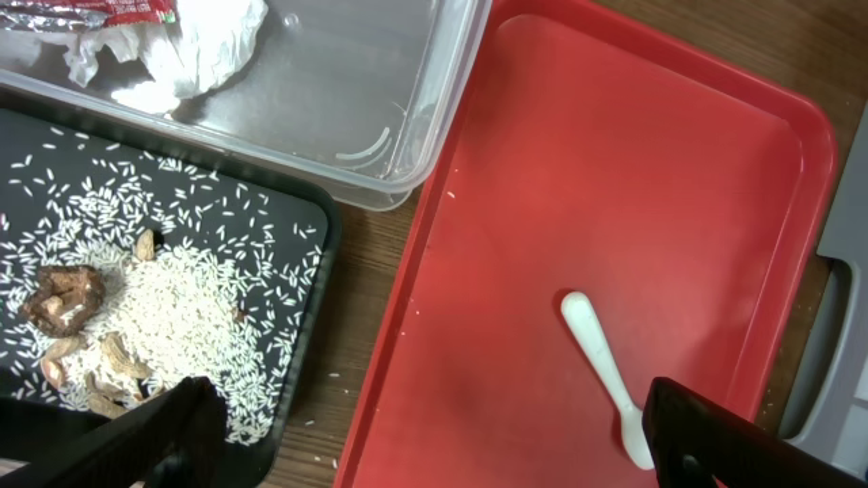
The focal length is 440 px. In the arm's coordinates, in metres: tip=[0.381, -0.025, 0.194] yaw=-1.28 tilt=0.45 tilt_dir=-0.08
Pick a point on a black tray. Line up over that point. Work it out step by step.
Black tray: at (37, 426)
Spot straight below the gripper: (383, 282)
Offset right in the picture ~ -0.203 m
Offset up in the picture ~ -0.080 m
Picture right, in the arm's axes = (cos(yaw), sin(yaw)) = (cos(-1.28), sin(-1.28)) = (0.287, -0.958)
Picture up, in the arm's axes = (-sin(yaw), cos(yaw)) = (0.958, 0.287)
Move = offset right * picture right + offset up * picture up = -0.203 * (0.287, -0.958) + (-0.080) * (0.958, 0.287) = (-0.135, 0.172) m
New position = tip + move = (0.381, -0.025) + (-0.135, 0.172) = (0.246, 0.147) m
Distance to move = sqrt((-0.135)**2 + 0.172**2) = 0.219 m
Lined up before moving (within 0.02 m)? 0.219 >= 0.02, so no
